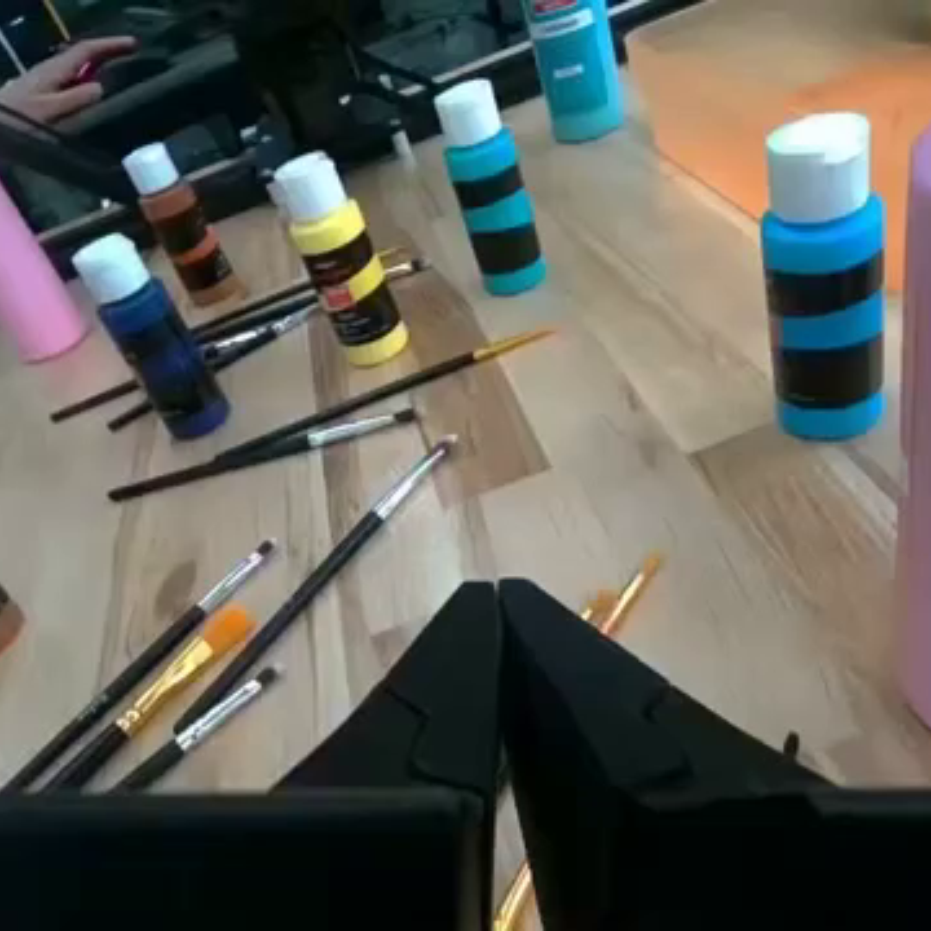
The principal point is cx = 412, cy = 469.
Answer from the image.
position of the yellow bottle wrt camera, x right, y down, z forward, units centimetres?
[-4.4, -10.7, 36.6]
